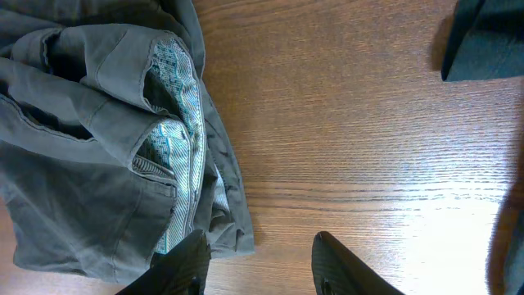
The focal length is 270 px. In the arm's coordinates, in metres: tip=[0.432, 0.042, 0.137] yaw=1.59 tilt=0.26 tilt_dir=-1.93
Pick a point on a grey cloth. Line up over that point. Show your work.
Grey cloth: at (97, 199)
Going straight down, the gripper lands at: (301, 134)
Offset right in the image ~ -0.179 m
Offset up in the image ~ -0.062 m
Image right, in the arm's axes = (cos(yaw), sin(yaw)) = (cos(1.59), sin(1.59)) = (-0.019, 1.000)
Image up, in the arm's axes = (-sin(yaw), cos(yaw)) = (-1.000, -0.019)
Move = offset right * image right + offset up * image up = -0.179 * (-0.019, 1.000) + (-0.062) * (-1.000, -0.019) = (0.065, -0.178) m
New position = tip + move = (0.432, 0.042) + (0.065, -0.178) = (0.497, -0.136) m
Length of the move = sqrt(0.065**2 + (-0.178)**2) = 0.189 m
Already lined up (within 0.02 m)? 0.189 >= 0.02, so no
